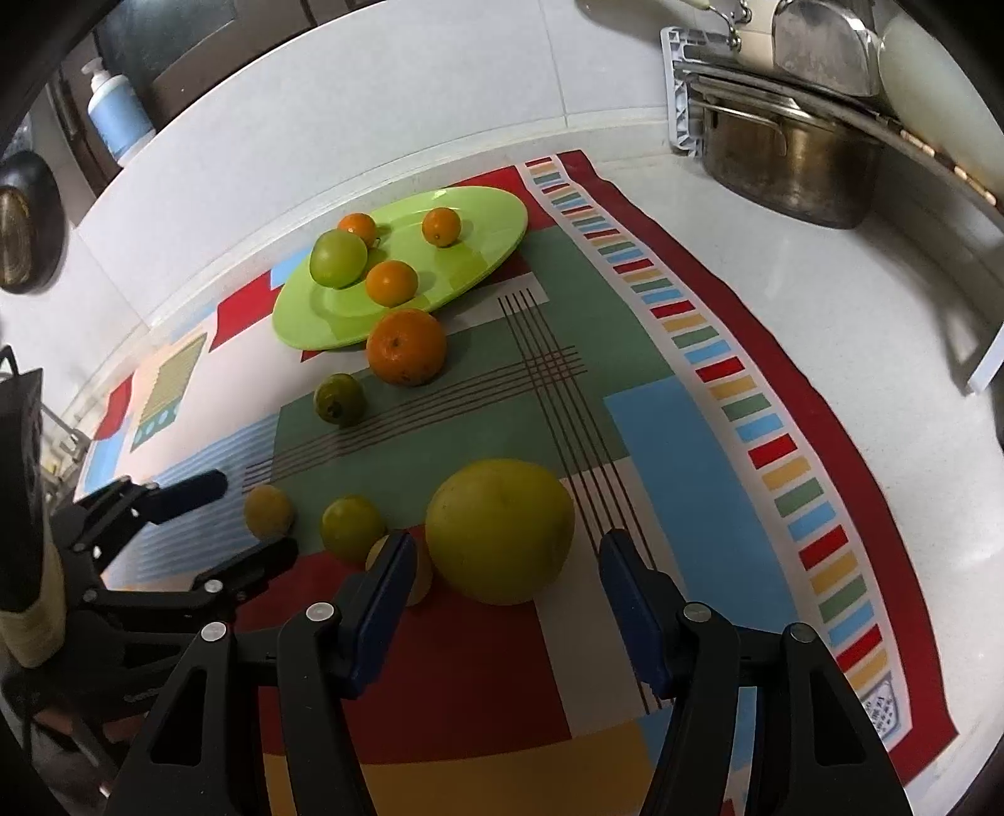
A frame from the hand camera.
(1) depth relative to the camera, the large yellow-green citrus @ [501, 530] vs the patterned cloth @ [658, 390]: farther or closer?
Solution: closer
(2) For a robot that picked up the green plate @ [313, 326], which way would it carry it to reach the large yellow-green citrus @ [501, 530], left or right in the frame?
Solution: right
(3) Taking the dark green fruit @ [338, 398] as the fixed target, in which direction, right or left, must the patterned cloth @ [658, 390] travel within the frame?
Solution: left
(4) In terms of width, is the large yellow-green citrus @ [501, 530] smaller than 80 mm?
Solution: yep
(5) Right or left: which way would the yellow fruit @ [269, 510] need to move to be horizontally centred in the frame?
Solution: right
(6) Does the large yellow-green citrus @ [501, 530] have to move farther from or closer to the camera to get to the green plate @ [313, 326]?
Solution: farther
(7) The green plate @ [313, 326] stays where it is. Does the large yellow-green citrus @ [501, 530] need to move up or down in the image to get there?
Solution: up
